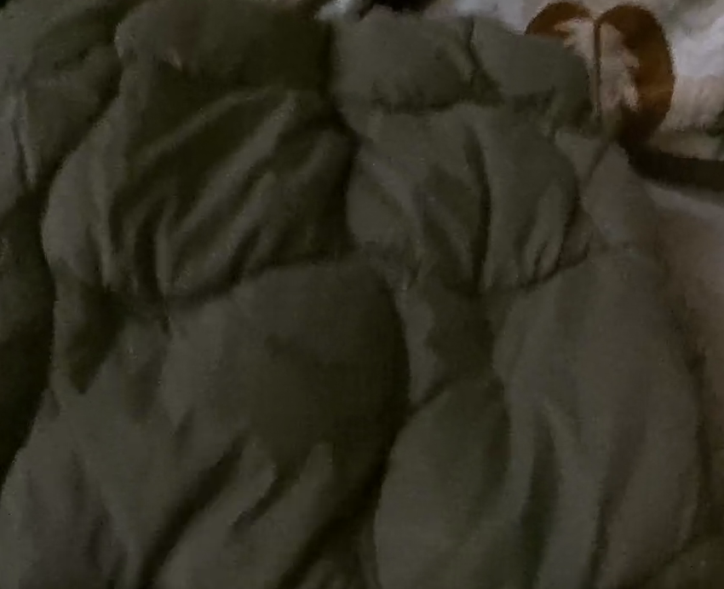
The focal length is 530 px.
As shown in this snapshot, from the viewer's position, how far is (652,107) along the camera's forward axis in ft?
1.05

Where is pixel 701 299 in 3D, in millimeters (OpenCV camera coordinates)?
(214, -11, 284)

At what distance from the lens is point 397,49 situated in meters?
0.23

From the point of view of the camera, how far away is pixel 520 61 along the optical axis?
9.22 inches

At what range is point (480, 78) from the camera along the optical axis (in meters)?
0.23

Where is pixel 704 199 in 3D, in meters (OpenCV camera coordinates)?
(0.272, -0.097, 0.357)

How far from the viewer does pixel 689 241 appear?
32.2 cm

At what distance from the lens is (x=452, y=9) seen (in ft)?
1.10

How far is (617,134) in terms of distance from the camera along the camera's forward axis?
0.36m

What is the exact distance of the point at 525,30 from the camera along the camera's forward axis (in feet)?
1.05

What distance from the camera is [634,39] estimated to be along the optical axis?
0.975ft

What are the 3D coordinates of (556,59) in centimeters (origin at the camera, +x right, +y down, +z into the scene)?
(9.6, -12.7, 23.8)
